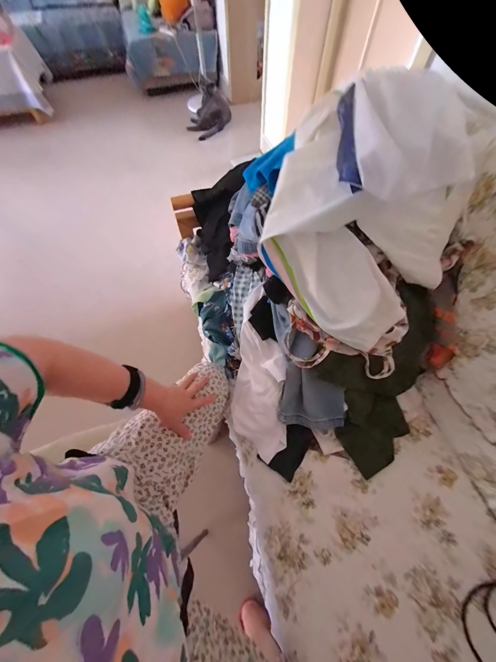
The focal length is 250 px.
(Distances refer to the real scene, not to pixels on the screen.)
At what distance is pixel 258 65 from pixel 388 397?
9.070ft

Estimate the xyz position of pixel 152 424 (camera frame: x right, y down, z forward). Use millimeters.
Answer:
(-198, 195, 518)

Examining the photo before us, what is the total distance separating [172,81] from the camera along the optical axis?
2.025 metres

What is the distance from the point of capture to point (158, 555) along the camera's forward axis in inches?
12.03

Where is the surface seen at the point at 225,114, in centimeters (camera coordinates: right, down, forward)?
(-17.9, -169.7, 195.8)

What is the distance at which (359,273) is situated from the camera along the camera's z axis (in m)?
0.463

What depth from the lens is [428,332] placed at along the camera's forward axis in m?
0.565

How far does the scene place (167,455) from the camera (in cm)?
50.7

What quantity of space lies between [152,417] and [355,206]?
1.859 ft

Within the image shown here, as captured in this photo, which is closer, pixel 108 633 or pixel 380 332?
pixel 108 633

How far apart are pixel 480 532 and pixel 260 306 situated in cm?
71.4

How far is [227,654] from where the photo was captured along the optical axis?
1.428 feet

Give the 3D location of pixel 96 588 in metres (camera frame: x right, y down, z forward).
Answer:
(-0.119, 0.201, 0.195)

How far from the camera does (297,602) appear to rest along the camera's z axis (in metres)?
0.512

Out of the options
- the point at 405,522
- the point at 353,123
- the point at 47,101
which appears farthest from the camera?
the point at 47,101

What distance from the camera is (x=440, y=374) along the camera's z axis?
0.601 m

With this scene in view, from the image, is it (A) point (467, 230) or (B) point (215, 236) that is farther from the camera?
(B) point (215, 236)

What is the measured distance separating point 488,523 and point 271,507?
1.602 feet

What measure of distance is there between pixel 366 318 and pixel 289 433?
1.096 feet

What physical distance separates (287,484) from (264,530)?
115mm

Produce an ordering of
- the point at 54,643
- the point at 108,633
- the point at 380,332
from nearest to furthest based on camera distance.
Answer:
the point at 54,643, the point at 108,633, the point at 380,332

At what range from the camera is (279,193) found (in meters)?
0.483

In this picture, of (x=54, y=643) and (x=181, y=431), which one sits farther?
(x=181, y=431)
